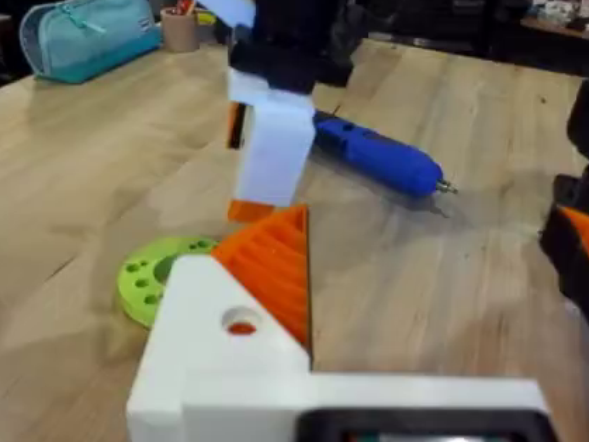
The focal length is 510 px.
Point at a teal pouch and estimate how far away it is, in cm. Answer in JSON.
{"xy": [87, 28], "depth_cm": 71.6}
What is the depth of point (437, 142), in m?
0.645
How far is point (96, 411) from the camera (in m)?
0.316
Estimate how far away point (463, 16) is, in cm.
203.4
